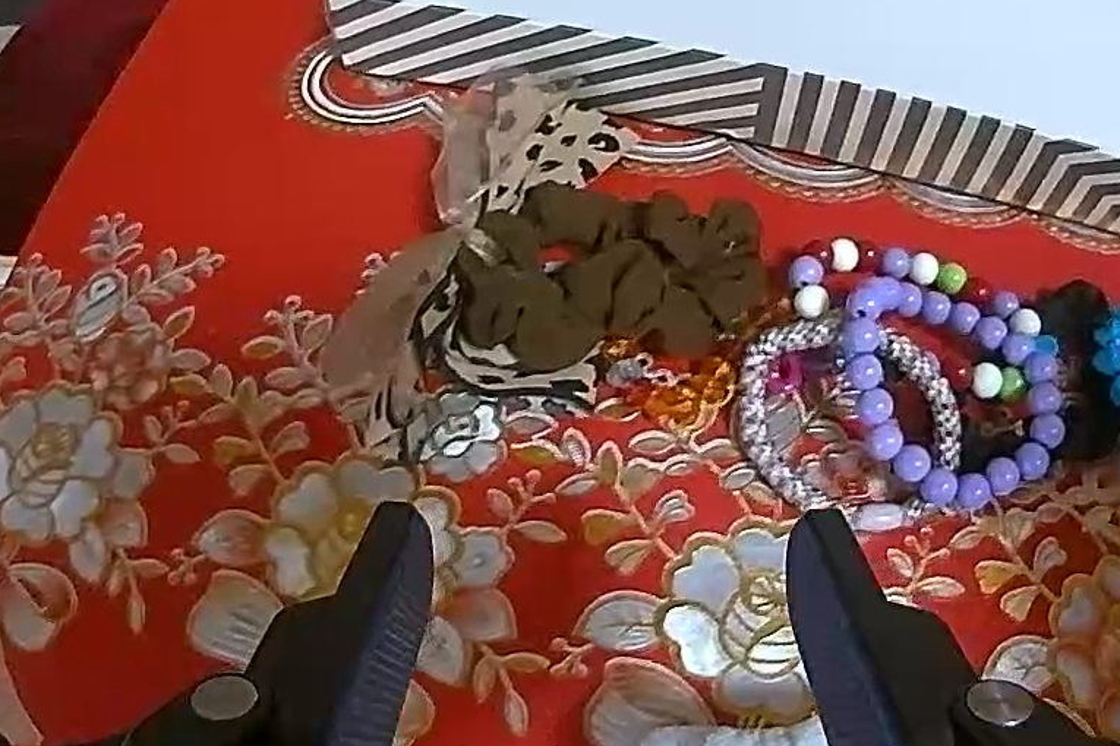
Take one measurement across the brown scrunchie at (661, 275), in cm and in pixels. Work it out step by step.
Real span ≈ 7.6 cm
Edge pixels: (461, 285), (760, 257)
Span in pixels = √((760 − 461)² + (285 − 257)²) = 300 px
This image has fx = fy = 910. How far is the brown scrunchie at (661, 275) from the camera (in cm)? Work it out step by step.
Distance = focal length × real span ÷ span in pixels = 910 × 7.6 ÷ 300 = 23.1 cm
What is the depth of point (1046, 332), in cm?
24.0
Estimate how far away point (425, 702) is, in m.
0.197
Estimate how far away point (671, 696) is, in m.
0.199
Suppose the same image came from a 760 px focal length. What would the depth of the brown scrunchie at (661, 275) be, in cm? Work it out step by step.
Distance = focal length × real span ÷ span in pixels = 760 × 7.6 ÷ 300 = 19.3 cm
